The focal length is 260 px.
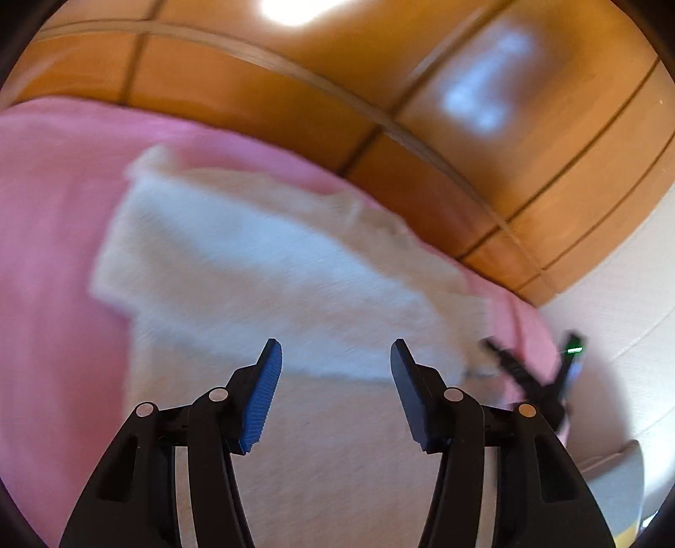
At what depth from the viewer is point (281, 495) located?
0.412 ft

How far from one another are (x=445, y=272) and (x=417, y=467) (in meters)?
0.296

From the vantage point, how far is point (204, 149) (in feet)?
0.886

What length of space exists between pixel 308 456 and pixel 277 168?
33.1 cm

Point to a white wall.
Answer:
[625,316]

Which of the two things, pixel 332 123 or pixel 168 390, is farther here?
pixel 332 123

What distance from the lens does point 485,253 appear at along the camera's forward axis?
0.622 m

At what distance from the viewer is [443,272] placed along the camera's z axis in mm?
394

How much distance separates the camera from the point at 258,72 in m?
0.266

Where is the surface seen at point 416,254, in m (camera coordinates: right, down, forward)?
(0.117, -0.030, 0.372)

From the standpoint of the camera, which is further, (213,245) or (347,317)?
(347,317)

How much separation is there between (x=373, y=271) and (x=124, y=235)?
0.229 m

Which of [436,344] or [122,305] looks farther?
[436,344]

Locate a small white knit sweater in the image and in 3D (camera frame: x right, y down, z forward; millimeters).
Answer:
(270,287), at (-53, 10, 200)

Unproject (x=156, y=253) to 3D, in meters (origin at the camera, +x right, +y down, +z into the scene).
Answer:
(-0.137, -0.016, 0.163)

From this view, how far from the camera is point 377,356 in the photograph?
225mm

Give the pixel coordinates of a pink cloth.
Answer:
(46, 261)

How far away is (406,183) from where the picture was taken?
443 mm

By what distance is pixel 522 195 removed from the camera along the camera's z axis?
0.465 m

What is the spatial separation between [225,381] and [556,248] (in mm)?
933
